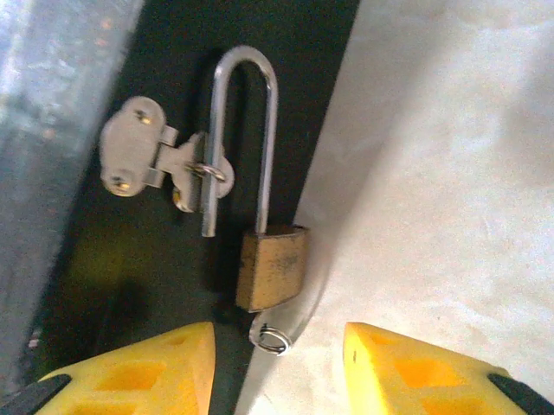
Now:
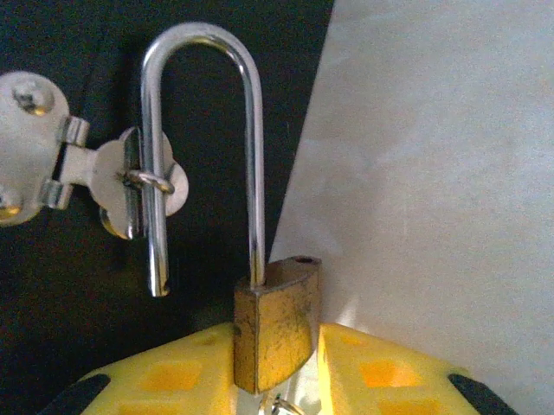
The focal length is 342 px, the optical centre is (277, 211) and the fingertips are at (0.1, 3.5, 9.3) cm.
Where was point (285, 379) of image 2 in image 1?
[271, 307]
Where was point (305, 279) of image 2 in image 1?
[295, 236]
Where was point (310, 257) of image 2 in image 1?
[305, 226]
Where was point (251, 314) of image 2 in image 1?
[253, 252]
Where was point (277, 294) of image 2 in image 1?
[273, 240]
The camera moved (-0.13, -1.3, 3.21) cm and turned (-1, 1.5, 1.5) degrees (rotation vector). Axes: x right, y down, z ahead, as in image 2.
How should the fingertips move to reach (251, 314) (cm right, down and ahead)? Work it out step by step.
Match in image 1: (253, 252)
Lens distortion: small
Without the rotation = (253, 252) rotated by (1, -1.5, -1.5) degrees = (245, 247)
Shift in y = 247 − 314 = -67 px
Pixels from centre = 247 − 211 = 36 px
Depth = (focal length × move down − pixels from centre × move ahead) / shift = (342 × (-1.3) − 36 × 3.21) / (-67) = (-444.6 − 115.56) / (-67) = -560.16 / (-67) = 8.4 cm
Right of the camera = (x − centre x) × depth / focal length = (251 − 277) × 8.4 / 342 = -0.6 cm
Down from the camera = (y − centre y) × depth / focal length = (314 − 211) × 8.4 / 342 = 2.5 cm
From the fingertips = (right, down, depth) − fingertips = (-0.6, 2.5, 8.4) − (0.1, 3.5, 9.3) = (-0.7, -1.0, -0.9) cm
Would closing now pinch that exact spot? maybe
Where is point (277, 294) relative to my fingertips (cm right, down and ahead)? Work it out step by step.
Match in image 1: (273, 240)
Lens distortion: small
Without the rotation = (273, 240) rotated by (1, -1.5, -1.5) degrees = (265, 234)
Shift in y = 234 − 294 = -60 px
Pixels from centre = 234 − 211 = 23 px
Depth = (focal length × move down − pixels from centre × move ahead) / shift = (342 × (-1.3) − 23 × 3.21) / (-60) = (-444.6 − 73.83) / (-60) = -518.43 / (-60) = 8.6 cm
Right of the camera = (x − centre x) × depth / focal length = (277 − 277) × 8.6 / 342 = 0.0 cm
Down from the camera = (y − centre y) × depth / focal length = (294 − 211) × 8.6 / 342 = 2.1 cm
From the fingertips = (right, down, depth) − fingertips = (0.0, 2.1, 8.6) − (0.1, 3.5, 9.3) = (-0.1, -1.4, -0.7) cm
Would closing now pinch that exact spot? maybe
